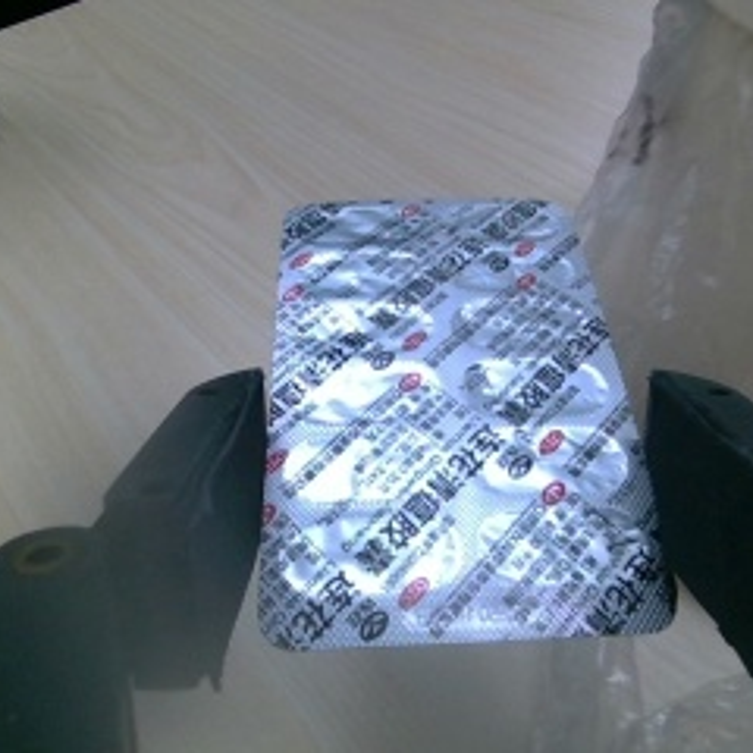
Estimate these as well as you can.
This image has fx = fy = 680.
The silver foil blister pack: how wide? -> Roughly 1.9 inches.
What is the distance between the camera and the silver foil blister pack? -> Roughly 3.3 inches.
